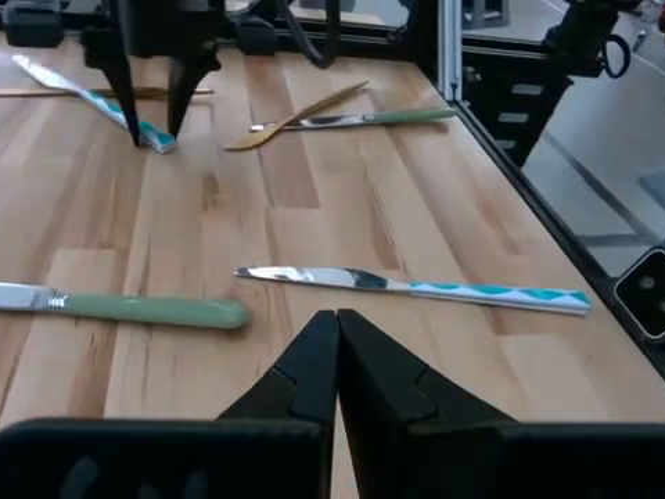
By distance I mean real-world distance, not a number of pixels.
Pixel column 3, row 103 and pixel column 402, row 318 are 382 mm apart.
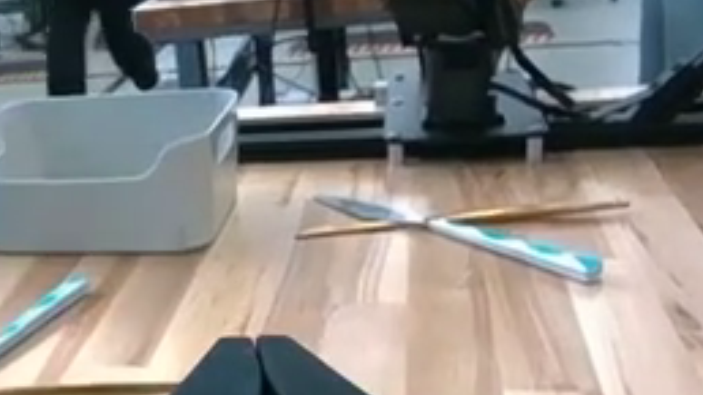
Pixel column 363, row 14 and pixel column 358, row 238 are 1229 mm apart.
